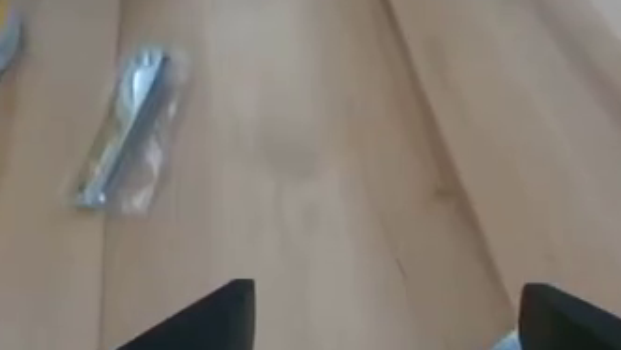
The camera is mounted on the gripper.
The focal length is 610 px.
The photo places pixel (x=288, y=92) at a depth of 27.4 cm.
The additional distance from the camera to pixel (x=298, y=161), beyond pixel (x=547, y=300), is 14.4 cm.
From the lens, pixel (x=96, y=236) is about 23.7 cm away.
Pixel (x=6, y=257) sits 23.7 cm from the camera.
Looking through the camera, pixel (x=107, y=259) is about 23.0 cm away.
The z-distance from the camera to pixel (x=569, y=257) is 20.2 cm.
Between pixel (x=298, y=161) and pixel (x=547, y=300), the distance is 15.4 cm.
